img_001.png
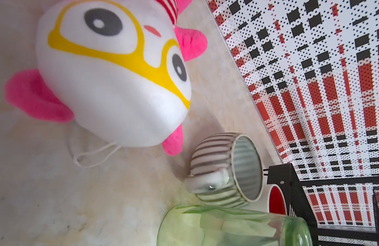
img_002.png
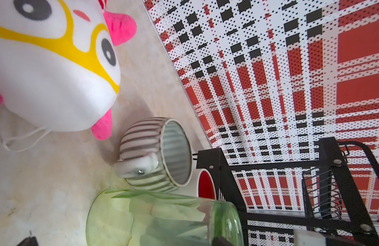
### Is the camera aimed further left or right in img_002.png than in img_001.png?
right

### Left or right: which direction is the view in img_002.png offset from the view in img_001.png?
right

